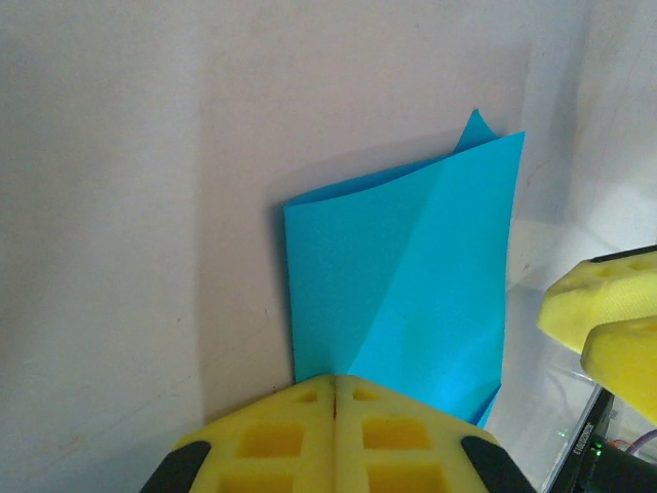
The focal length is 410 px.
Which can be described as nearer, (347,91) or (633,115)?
(347,91)

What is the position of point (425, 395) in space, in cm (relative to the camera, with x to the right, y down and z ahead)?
(3.0, 4.7, 12.6)

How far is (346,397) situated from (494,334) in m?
0.099

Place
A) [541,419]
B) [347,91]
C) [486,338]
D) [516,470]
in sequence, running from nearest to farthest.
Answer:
[516,470], [347,91], [486,338], [541,419]

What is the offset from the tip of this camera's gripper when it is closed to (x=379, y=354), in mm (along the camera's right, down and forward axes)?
(11, -7, 10)

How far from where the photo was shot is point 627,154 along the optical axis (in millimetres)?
272

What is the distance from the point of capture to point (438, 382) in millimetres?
131

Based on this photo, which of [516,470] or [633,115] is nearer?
[516,470]

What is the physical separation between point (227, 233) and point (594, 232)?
10.29 inches

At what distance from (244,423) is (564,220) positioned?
0.619 feet

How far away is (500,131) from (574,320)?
0.073m

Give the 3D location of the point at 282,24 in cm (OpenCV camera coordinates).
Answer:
(-0.8, -3.6, 6.5)

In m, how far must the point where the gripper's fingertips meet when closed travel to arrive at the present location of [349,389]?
0.013

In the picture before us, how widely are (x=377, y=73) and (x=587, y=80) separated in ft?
0.486

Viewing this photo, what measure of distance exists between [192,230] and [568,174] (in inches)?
7.30

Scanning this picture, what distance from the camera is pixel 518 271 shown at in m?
0.167

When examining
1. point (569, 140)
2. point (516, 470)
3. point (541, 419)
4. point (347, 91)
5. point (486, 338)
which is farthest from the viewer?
point (541, 419)

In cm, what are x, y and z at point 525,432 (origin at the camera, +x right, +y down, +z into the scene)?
(11.5, 11.0, 23.5)

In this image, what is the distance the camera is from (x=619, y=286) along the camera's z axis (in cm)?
13.9

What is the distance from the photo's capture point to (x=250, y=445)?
0.068 metres

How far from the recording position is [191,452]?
0.200 ft

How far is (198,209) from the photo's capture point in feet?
0.204

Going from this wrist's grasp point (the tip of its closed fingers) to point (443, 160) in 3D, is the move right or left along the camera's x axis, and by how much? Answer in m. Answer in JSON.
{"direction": "right", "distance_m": 0.028}

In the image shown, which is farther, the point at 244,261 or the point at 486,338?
the point at 486,338

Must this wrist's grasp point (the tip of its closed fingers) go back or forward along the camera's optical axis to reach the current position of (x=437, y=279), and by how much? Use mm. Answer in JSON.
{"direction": "forward", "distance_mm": 23}

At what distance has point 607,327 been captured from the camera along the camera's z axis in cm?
11.4

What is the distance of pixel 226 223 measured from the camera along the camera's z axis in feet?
0.217
